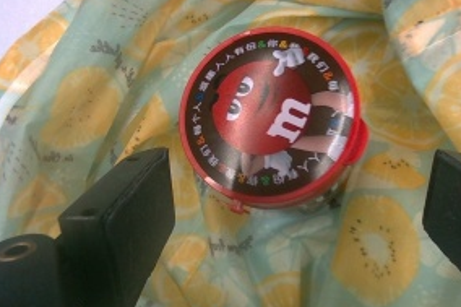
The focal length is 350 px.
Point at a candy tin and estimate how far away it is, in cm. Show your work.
Position in the image: (271, 116)
Edges: (266, 30), (280, 207)
Size in pixels = √((280 - 266)² + (207 - 30)²) = 178 px
Real size ≈ 6.4 cm
Distance from the camera = focal length × real size / size in pixels = 350 × 6.4 / 178 = 12.6 cm
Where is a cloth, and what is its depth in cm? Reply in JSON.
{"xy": [387, 254], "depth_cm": 15.2}
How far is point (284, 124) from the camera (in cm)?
12.0
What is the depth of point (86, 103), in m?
0.179
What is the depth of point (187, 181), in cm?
19.0
